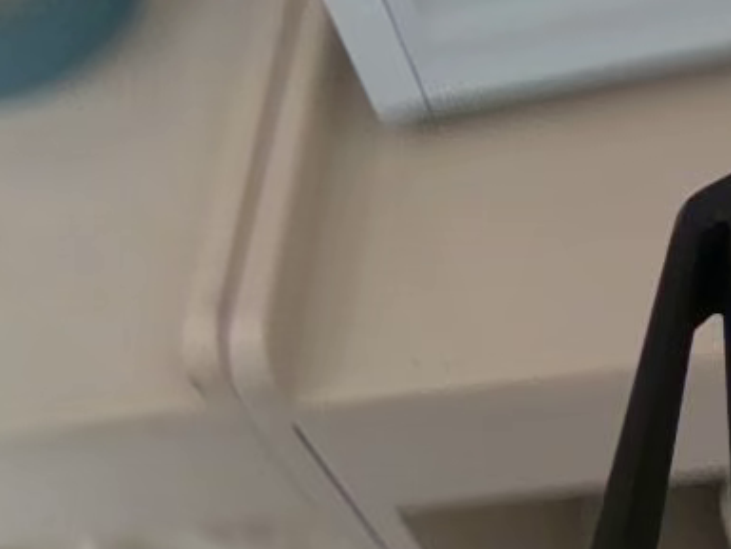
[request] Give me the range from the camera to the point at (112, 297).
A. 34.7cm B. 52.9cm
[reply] B. 52.9cm
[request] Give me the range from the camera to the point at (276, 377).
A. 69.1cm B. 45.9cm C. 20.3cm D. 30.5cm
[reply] B. 45.9cm
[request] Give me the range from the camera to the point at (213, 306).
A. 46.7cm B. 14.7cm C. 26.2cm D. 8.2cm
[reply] A. 46.7cm
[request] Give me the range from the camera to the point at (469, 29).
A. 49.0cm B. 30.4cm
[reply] A. 49.0cm
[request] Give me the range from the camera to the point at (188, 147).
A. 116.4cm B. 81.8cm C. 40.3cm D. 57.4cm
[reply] D. 57.4cm
